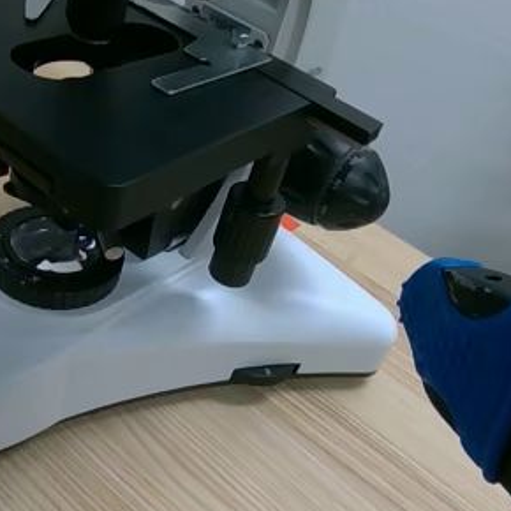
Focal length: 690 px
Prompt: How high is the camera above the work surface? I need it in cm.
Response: The camera is at 29.5 centimetres.

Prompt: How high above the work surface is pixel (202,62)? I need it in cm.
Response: It's 18.8 centimetres up.

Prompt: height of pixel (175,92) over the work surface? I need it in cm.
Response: It's 18.6 centimetres up.

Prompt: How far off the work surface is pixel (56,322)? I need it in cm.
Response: Its height is 7.3 centimetres.

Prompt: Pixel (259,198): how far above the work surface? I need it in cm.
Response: Its height is 13.4 centimetres.

